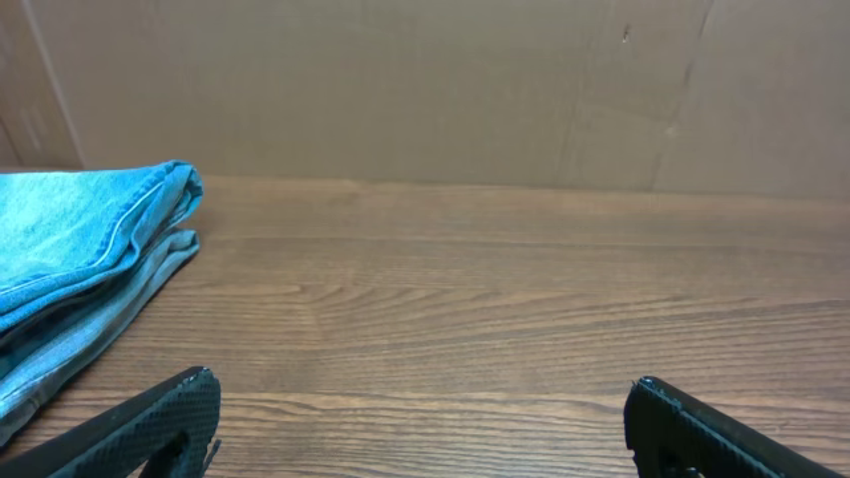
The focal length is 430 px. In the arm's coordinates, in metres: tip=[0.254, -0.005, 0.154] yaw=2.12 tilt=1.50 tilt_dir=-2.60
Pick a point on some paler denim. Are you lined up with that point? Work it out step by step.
Paler denim: pixel (96, 247)
Going straight down, the gripper lands: below the picture
Gap right in the picture ≈ -0.235 m
Gap up in the picture ≈ 0.202 m
Picture right, in the arm's axes = (cos(yaw), sin(yaw)) = (cos(2.12), sin(2.12)) = (-0.522, 0.853)
Picture up, in the arm's axes = (-sin(yaw), cos(yaw)) = (-0.853, -0.522)
Move = gap right * picture right + gap up * picture up = -0.235 * (-0.522, 0.853) + 0.202 * (-0.853, -0.522) = (-0.050, -0.306) m
Target = tip + move = (0.254, -0.005) + (-0.050, -0.306) = (0.204, -0.311) m
Distance to move = sqrt((-0.050)^2 + (-0.306)^2) = 0.310 m
Lined up (within 0.02 m)? 0.310 >= 0.02, so no
